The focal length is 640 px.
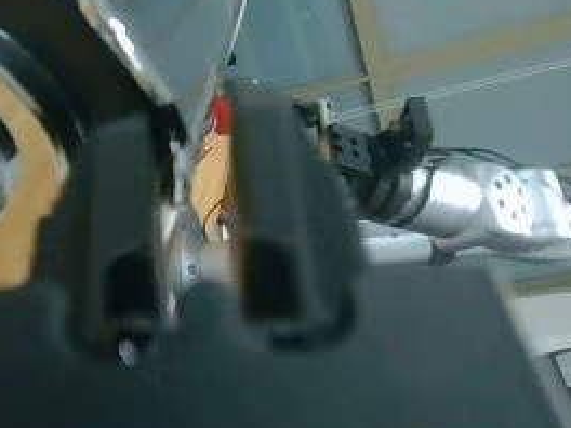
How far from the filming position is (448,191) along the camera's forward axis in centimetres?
50.1

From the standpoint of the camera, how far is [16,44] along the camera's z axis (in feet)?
0.353

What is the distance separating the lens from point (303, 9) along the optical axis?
2.408 m

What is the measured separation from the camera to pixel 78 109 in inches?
4.50

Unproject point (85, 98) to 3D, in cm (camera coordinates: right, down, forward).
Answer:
(-3.7, -2.1, 11.3)

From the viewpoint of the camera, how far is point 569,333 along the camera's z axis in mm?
2822

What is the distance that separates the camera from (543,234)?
572 millimetres

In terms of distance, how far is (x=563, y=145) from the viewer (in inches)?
106.29

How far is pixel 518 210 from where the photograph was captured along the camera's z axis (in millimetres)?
549

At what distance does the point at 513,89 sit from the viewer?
8.445 ft
